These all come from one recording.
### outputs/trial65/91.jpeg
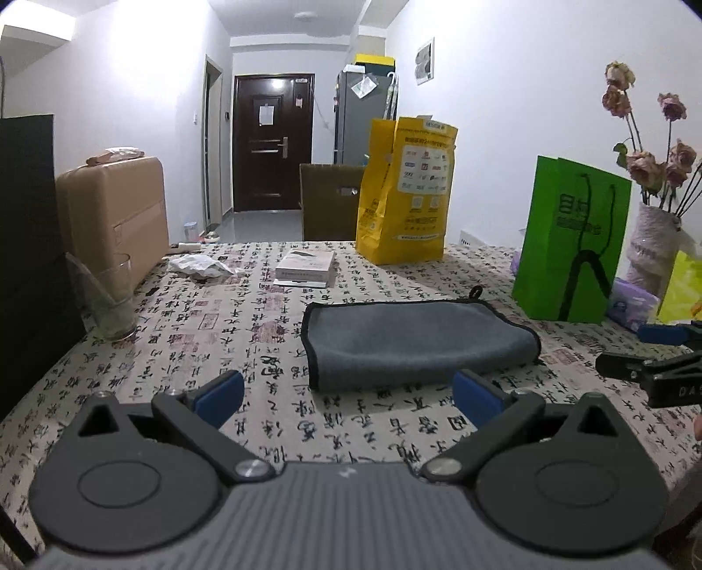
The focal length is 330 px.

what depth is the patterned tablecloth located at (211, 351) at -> ~38 cm
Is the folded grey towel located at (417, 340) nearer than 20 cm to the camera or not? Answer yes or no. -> No
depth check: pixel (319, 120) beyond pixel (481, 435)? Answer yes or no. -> Yes
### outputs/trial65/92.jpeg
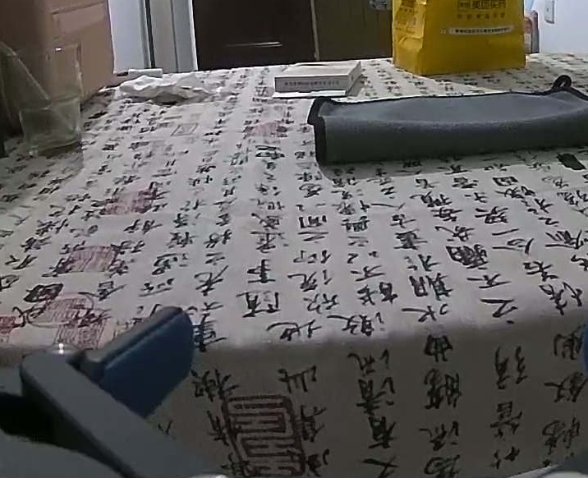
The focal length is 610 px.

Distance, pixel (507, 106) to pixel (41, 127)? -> ~48 cm
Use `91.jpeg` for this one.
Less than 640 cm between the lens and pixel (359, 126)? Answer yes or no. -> Yes
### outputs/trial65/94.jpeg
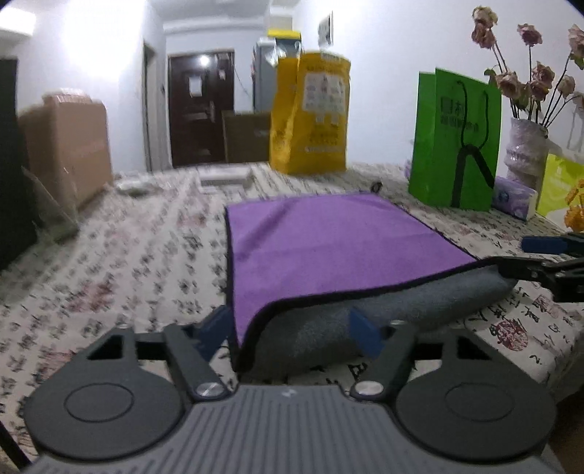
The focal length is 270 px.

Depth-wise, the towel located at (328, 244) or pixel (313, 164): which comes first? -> The towel located at (328, 244)
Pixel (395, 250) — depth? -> ~30 cm
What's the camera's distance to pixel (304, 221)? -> ~37 cm
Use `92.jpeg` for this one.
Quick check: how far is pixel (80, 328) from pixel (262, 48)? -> ~478 cm
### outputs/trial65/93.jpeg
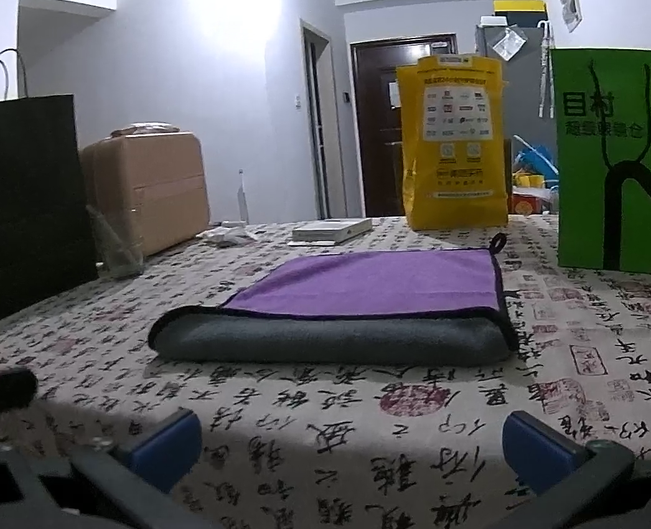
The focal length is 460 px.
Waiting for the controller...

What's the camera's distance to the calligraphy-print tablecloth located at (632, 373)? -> ~26 cm
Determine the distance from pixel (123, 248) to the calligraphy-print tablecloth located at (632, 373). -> ~71 cm
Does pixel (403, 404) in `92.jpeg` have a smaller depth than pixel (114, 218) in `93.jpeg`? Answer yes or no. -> Yes
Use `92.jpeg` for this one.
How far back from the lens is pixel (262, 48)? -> ~481 cm
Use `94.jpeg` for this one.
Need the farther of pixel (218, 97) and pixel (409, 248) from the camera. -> Pixel (218, 97)
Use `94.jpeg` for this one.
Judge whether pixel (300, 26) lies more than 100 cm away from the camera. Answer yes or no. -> Yes
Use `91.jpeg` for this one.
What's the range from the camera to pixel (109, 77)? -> ~183 cm
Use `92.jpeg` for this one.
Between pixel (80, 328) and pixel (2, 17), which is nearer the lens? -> Pixel (80, 328)
